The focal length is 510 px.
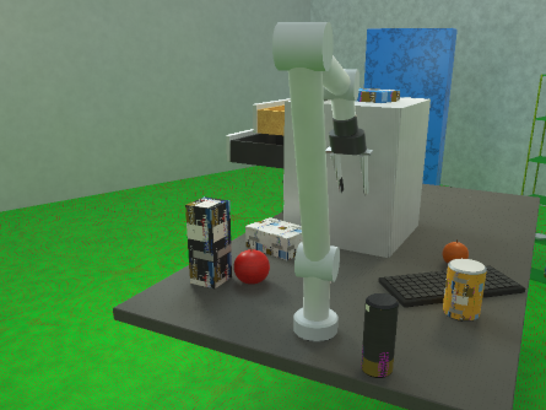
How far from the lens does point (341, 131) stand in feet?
3.671

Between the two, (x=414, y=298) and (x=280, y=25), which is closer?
(x=280, y=25)

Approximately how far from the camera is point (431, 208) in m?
1.761

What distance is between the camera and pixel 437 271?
47.12 inches

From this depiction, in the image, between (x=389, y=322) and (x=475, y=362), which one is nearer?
(x=389, y=322)

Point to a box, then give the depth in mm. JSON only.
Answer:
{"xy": [209, 242], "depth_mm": 1123}

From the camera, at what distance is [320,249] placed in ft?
2.905

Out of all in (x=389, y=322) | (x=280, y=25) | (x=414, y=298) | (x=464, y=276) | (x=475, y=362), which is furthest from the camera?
(x=414, y=298)

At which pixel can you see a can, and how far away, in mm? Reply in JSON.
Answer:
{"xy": [379, 335], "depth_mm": 799}

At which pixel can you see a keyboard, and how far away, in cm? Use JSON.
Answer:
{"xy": [433, 286], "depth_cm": 112.0}

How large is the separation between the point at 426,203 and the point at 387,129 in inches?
26.06

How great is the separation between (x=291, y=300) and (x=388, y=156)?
1.441 ft

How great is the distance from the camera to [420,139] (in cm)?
143.2

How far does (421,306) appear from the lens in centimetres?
106.6

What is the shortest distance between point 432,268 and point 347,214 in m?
0.259

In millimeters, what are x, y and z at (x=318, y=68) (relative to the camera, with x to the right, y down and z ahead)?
(62, -186, 703)

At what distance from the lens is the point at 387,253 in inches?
52.11

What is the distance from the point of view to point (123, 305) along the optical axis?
1081 mm

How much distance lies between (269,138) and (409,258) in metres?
0.632

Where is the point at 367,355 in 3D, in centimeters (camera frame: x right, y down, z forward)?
(15.5, 24.7, 82.0)
